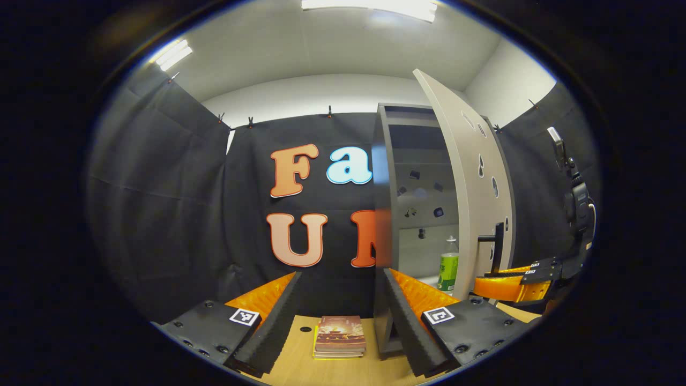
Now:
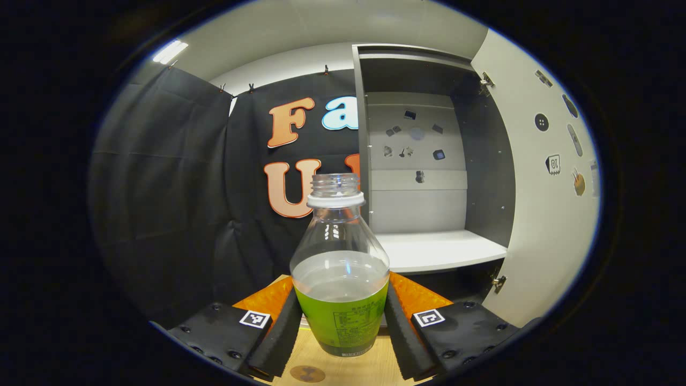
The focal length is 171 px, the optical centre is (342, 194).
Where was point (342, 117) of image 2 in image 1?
[346, 170]
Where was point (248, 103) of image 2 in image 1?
[247, 139]
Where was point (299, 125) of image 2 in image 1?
[303, 176]
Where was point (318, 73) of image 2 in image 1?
[321, 115]
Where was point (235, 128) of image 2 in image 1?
[233, 169]
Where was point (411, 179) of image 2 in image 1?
[415, 235]
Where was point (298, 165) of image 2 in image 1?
[303, 218]
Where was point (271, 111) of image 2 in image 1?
[273, 155]
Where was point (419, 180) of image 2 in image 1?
[421, 236]
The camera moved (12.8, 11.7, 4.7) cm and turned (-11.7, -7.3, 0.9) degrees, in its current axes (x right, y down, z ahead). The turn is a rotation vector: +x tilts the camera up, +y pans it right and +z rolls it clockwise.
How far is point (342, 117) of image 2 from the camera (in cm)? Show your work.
In image 1: (346, 170)
Lens distortion: too large to triangulate
Estimated depth ≈ 76.5 cm
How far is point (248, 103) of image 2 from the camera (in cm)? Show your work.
In image 1: (247, 139)
Lens distortion: too large to triangulate
Estimated depth ≈ 89.4 cm
